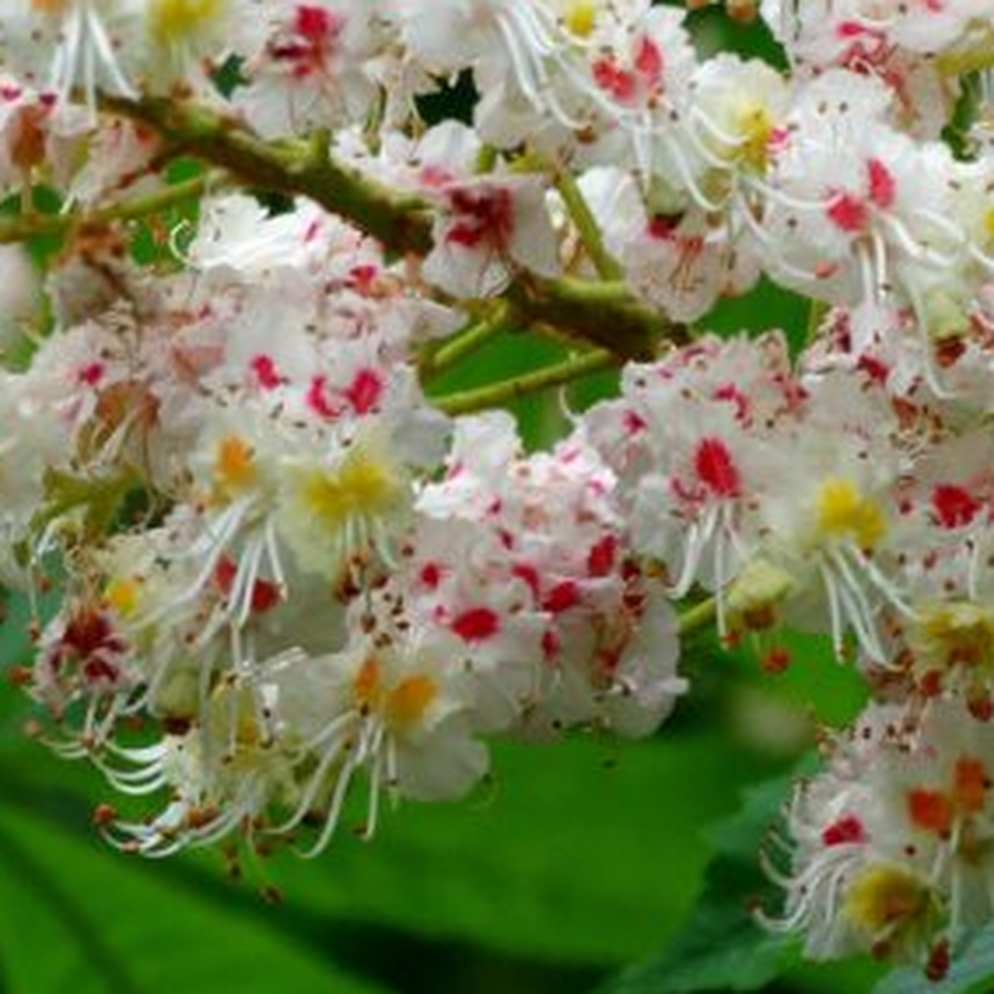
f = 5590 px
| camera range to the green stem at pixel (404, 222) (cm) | 47 |
